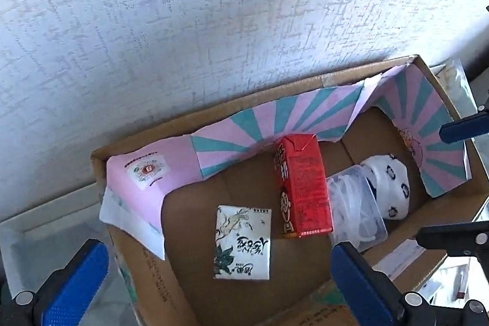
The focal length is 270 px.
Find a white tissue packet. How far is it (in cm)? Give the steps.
Position in the image: (243, 243)
Opposite edges: (241, 279), (244, 207)
Size in pixels = √((244 − 241)² + (279 − 207)²) = 72 px
Actual size ≈ 6.3 cm
Depth = focal length × actual size / size in pixels = 270 × 6.3 / 72 = 23.6 cm
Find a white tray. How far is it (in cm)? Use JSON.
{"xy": [18, 240], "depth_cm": 20.2}
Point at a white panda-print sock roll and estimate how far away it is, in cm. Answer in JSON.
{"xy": [393, 186], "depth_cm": 22.3}
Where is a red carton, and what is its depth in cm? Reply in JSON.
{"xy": [303, 186], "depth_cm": 19.9}
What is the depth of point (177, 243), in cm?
21.9
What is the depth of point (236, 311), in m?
0.206
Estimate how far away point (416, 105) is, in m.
0.209
